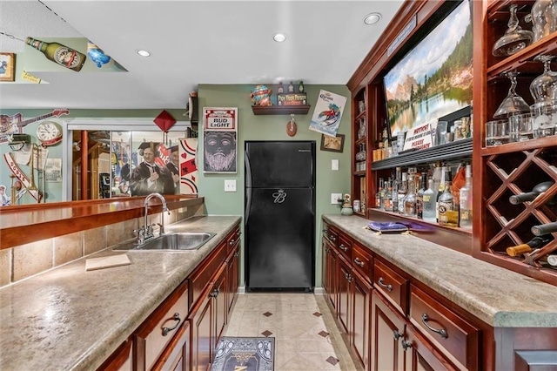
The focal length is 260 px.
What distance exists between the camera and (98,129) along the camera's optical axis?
425 centimetres

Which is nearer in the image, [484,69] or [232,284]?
[484,69]

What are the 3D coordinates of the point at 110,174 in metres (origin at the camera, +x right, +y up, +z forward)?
(-2.88, 0.19, 4.40)

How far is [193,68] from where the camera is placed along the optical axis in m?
2.59

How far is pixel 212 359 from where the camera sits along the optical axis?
5.42 feet

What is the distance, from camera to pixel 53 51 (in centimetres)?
276

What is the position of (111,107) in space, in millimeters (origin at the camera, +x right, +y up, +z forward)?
(-2708, 1266, 4180)

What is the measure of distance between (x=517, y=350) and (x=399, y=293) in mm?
465

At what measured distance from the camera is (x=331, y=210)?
2986 mm

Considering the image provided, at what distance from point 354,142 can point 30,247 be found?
2771mm

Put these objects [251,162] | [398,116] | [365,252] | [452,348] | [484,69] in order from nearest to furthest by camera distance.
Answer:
[452,348]
[484,69]
[365,252]
[398,116]
[251,162]

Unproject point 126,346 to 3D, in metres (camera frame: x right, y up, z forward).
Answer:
(-0.40, -0.43, 0.69)

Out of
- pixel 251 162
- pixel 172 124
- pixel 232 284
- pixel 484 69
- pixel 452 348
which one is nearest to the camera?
pixel 452 348

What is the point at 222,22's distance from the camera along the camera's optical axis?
1.84 meters

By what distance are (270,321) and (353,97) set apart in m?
2.48

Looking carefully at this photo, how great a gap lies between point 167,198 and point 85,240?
1.27 meters

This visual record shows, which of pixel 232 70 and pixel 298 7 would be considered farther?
pixel 232 70

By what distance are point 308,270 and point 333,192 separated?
0.94m

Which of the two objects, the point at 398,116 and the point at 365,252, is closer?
the point at 365,252

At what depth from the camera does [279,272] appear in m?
2.91

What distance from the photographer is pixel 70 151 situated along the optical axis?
4.30 meters

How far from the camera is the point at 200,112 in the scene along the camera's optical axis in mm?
2949

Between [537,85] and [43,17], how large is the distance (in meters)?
3.41
